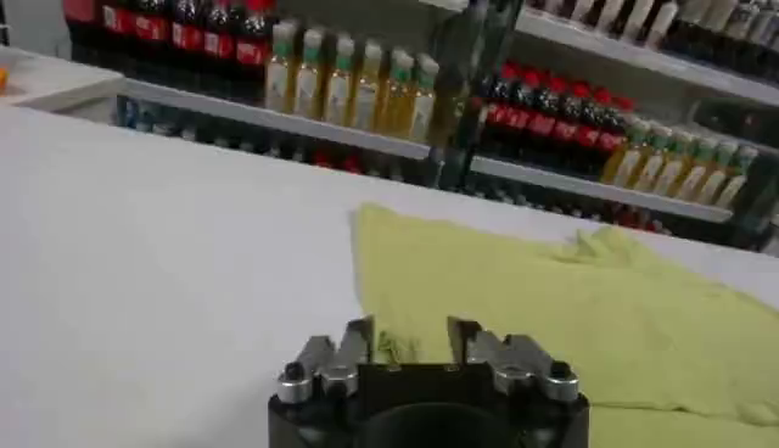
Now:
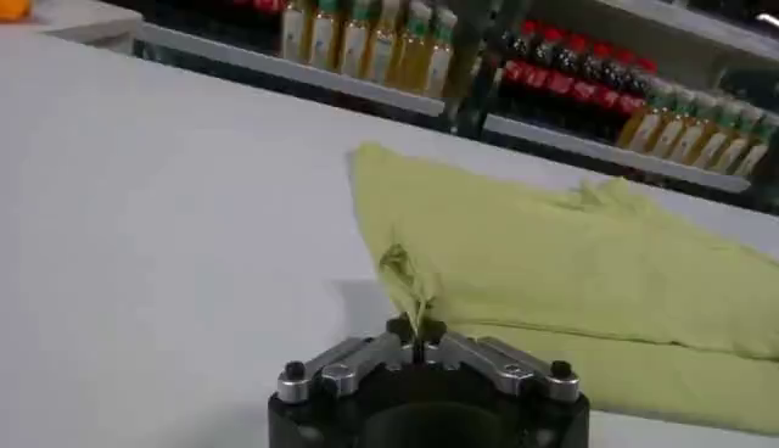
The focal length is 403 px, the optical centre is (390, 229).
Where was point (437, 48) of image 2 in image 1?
[420, 94]
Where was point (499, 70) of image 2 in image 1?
[482, 113]
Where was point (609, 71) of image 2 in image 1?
[588, 110]
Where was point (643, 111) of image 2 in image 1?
[624, 148]
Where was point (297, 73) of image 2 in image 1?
[282, 123]
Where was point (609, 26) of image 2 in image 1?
[584, 67]
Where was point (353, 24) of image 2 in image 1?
[337, 74]
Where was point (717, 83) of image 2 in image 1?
[691, 117]
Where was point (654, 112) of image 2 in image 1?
[634, 148]
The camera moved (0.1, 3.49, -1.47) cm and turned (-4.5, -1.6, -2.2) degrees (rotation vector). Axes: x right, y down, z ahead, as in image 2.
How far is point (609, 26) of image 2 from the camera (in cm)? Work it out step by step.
Match in image 1: (584, 67)
Lens distortion: small
With the camera's turn undone = (584, 67) rotated by (4.5, 1.6, 2.2) degrees = (612, 35)
Disparity in y = 35 − 26 = 9 px, too small to triangulate
Depth ≈ 125.5 cm
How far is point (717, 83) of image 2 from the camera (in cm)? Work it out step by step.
Match in image 1: (691, 117)
Lens distortion: small
With the camera's turn undone = (691, 117) rotated by (4.5, 1.6, 2.2) degrees = (722, 92)
Disparity in y = 92 − 83 = 9 px, too small to triangulate
Depth ≈ 140.5 cm
